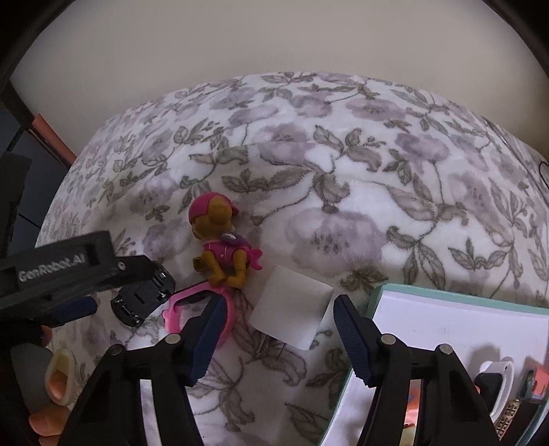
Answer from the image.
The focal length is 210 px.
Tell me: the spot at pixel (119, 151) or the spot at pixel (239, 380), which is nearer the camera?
the spot at pixel (239, 380)
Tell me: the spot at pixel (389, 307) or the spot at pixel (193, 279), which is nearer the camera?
the spot at pixel (389, 307)
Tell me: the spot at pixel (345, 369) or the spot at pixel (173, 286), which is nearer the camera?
the spot at pixel (345, 369)
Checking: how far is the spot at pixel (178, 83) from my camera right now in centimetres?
~34.8 cm
